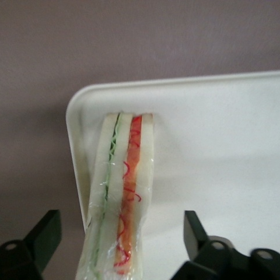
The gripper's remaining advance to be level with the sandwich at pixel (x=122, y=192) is 0.7 inches.
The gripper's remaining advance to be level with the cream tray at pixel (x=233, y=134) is 3.2 inches.
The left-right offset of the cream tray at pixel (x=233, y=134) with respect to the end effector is 4.3 inches right.
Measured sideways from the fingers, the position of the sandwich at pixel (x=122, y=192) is 0.1 inches left.
